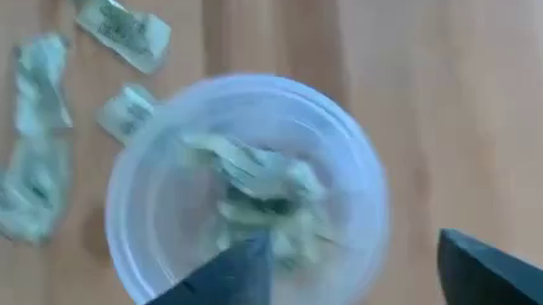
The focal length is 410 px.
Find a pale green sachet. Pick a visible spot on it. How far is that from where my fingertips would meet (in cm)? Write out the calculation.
Where the fingertips would meet: pixel (361, 245), depth ~ 10.9 cm
Pale green sachet: pixel (134, 33), depth ~ 24.8 cm
Forward = object depth - fingertip depth = 24.8 - 10.9 = 13.9 cm
Right of the fingertips ~ -12.5 cm
Down from the fingertips ~ -10.5 cm
Distance = sqrt(forward**2 + right**2 + down**2) = sqrt(13.9**2 + (-12.5)**2 + (-10.5)**2) = 21.4 cm
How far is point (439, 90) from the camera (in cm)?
25.7
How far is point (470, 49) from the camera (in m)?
0.263
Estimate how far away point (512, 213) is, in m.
0.248
